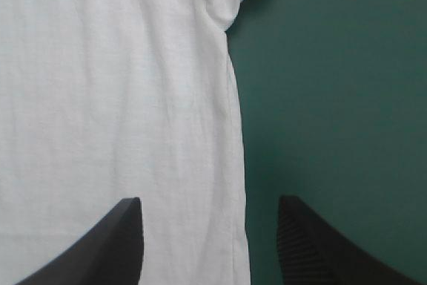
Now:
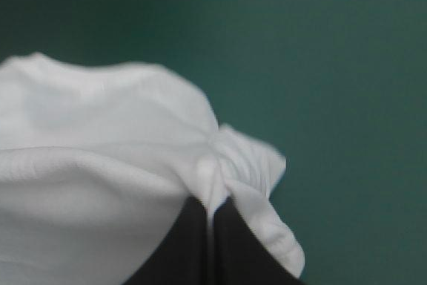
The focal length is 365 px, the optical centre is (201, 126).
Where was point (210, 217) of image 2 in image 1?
on the gripper
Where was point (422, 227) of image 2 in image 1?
[409, 41]
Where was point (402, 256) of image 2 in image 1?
[386, 76]
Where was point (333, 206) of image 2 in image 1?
[307, 33]
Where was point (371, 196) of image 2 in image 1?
[350, 14]
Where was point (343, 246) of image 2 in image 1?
[320, 76]
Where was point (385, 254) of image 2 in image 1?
[368, 77]
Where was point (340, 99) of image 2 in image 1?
out of view
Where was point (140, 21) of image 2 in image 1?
out of view
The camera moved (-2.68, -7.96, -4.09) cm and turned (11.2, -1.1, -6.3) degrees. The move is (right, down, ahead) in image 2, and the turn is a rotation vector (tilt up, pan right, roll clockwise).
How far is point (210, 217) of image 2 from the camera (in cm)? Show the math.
Match in image 1: it moves with the camera, so can't triangulate
Depth by eye ≈ 10.4 cm
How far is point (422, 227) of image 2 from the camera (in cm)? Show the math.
Match in image 1: (409, 41)
Lens distortion: small
Without the rotation = (409, 41) rotated by (-11.2, 1.1, 6.3) degrees = (418, 136)
Disparity in y = 136 − 227 = -91 px
Pixels from centre = 136 − 126 = 10 px
Depth = (focal length × move down − pixels from centre × move ahead) ÷ disparity = (365 × (-7.96) − 10 × (-4.09)) ÷ (-91) = (-2905.4 − (-40.9)) ÷ (-91) = -2864.5 ÷ (-91) = 31.5 cm
